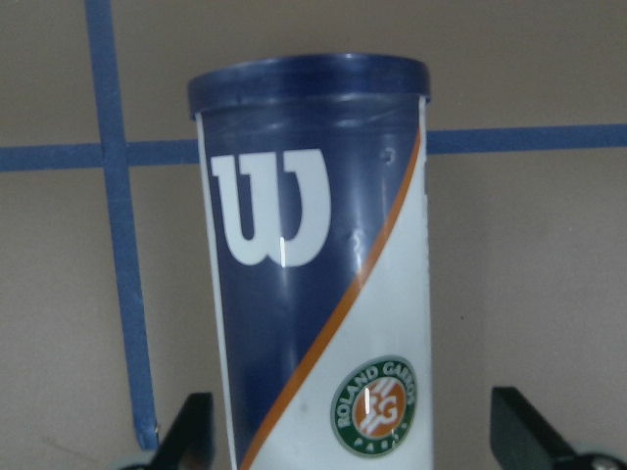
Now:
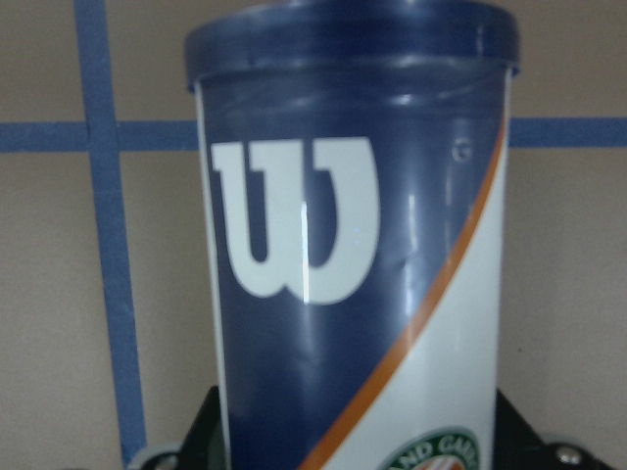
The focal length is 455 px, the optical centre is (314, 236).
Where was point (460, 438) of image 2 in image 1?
[399, 365]
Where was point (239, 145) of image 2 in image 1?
[231, 157]
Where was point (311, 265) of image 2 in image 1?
[285, 239]
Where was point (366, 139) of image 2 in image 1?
[319, 150]
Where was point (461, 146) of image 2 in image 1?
[387, 153]
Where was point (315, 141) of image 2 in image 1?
[284, 153]
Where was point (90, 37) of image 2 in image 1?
[103, 75]
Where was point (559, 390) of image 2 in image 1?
[496, 350]
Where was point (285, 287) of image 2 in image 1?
[267, 256]
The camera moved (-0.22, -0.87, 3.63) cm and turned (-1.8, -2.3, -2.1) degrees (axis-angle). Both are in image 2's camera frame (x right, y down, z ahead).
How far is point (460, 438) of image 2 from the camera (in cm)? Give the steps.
In image 1: (399, 365)
Lens distortion: small
Without the rotation = (399, 365) rotated by (1.8, 2.3, 2.1) degrees = (413, 354)
Disparity in y = 354 - 438 = -84 px
Pixels from centre = 354 - 236 = 118 px
Depth = (focal length * move down - pixels from centre * move ahead) / disparity = (455 * (-0.87) - 118 * 3.63) / (-84) = (-395.85 - 428.34) / (-84) = -824.19 / (-84) = 9.8 cm
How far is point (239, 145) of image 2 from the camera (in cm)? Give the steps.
In image 1: (231, 157)
Lens distortion: small
Without the rotation = (231, 157) rotated by (1.8, 2.3, 2.1) degrees = (253, 140)
Disparity in x = 253 - 239 = 14 px
Pixels from centre = 253 - 314 = -61 px
Depth = (focal length * move right - pixels from centre * move ahead) / disparity = (455 * (-0.22) - (-61) * 3.63) / 14 = (-100.1 - (-221.43)) / 14 = 121.33 / 14 = 8.7 cm
